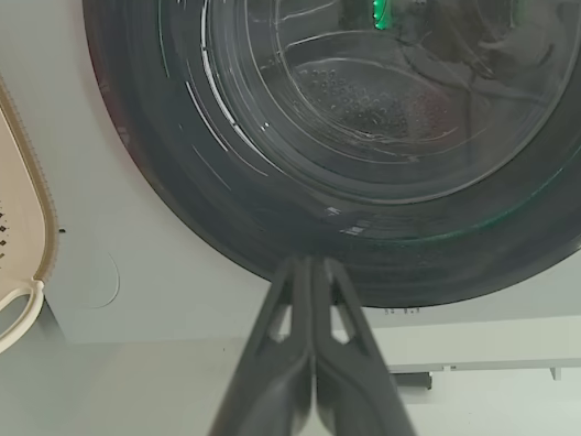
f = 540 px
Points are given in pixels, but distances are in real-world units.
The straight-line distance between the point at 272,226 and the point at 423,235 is 12.9 centimeters.
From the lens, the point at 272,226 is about 46.7 centimeters away.
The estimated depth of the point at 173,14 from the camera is 41.1 centimeters.
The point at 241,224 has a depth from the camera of 46.5 centimeters.
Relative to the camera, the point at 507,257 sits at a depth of 41.9 centimeters.
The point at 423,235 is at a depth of 45.3 centimeters.
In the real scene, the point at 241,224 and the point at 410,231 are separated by 14.5 centimeters, point to point.
